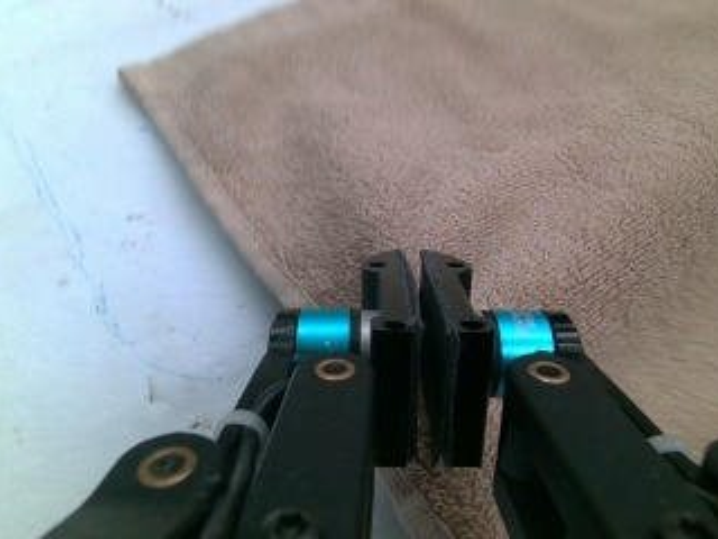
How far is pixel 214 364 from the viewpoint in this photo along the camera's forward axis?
0.127m

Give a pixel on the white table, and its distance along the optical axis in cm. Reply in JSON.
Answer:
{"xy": [23, 225], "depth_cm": 14.1}

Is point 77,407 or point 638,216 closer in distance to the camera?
point 77,407

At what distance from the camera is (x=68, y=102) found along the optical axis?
165mm

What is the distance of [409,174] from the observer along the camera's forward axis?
155 millimetres

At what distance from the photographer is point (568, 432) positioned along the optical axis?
0.060 meters

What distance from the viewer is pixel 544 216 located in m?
0.149

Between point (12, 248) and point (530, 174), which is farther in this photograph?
point (530, 174)

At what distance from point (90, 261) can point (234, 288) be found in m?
0.042

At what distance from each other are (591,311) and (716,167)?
9.2 centimetres

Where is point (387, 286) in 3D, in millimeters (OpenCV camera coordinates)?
(5, 3, 93)

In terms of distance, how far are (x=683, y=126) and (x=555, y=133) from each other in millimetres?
51

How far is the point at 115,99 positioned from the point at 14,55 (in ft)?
0.141

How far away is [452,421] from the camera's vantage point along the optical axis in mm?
81

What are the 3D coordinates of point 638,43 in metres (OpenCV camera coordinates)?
(0.120, -0.097, 0.206)

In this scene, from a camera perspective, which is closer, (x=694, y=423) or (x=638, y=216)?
(x=694, y=423)

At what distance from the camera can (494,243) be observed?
0.139 meters

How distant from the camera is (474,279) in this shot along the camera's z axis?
129 millimetres
